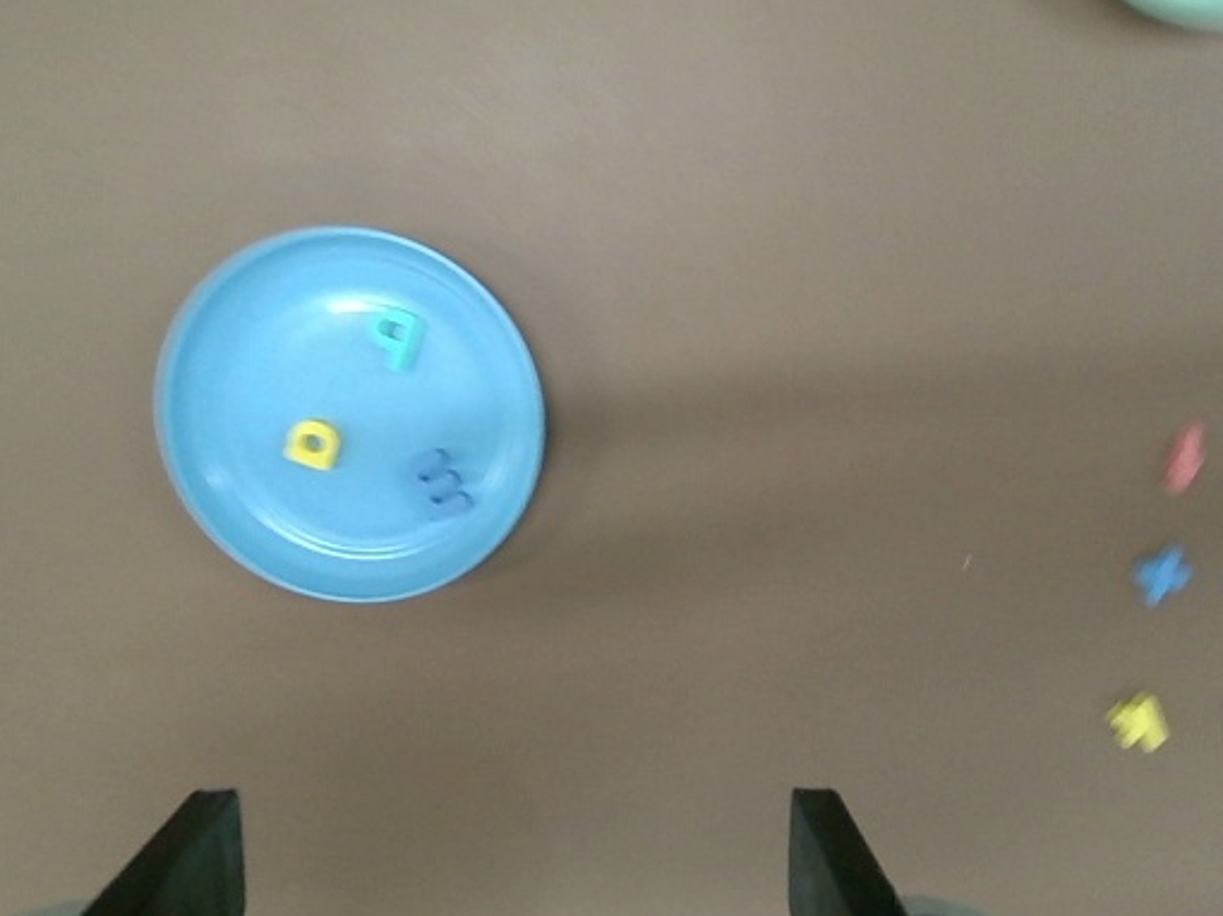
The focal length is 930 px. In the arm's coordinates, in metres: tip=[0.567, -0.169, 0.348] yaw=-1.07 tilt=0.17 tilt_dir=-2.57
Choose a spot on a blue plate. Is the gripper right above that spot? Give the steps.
Blue plate: pixel (348, 401)
Going straight down, the gripper lands at: (550, 404)
Error right in the image ≈ -0.109 m
Error up in the image ≈ 0.005 m
Image right, in the arm's axes = (cos(yaw), sin(yaw)) = (cos(-1.07), sin(-1.07)) = (0.480, -0.877)
Image up, in the arm's axes = (-sin(yaw), cos(yaw)) = (0.877, 0.480)
Move = error right × image right + error up × image up = -0.109 × (0.480, -0.877) + 0.005 × (0.877, 0.480) = (-0.048, 0.098) m
New position = tip + move = (0.567, -0.169) + (-0.048, 0.098) = (0.519, -0.071) m
Distance to move = √((-0.048)² + 0.098²) = 0.109 m
Lined up (within 0.02 m)? 0.109 ≥ 0.02, so no
